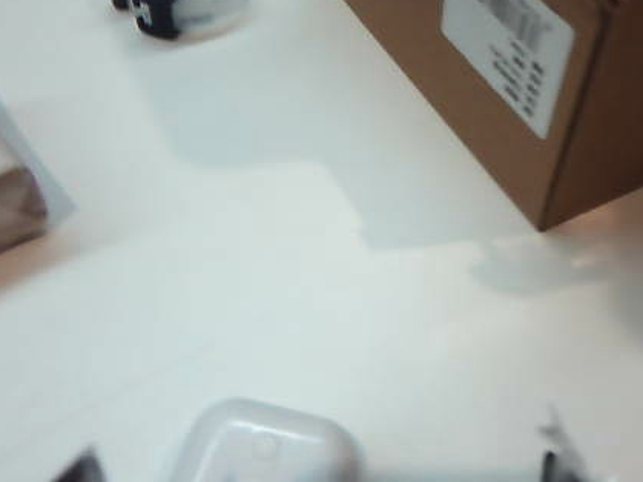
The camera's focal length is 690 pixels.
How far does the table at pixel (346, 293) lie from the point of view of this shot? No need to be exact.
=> 22 cm
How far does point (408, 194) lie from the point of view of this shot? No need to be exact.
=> 24 cm
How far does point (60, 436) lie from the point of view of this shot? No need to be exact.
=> 19 cm
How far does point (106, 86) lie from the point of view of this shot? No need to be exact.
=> 28 cm
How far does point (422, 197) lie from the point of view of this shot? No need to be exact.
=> 24 cm
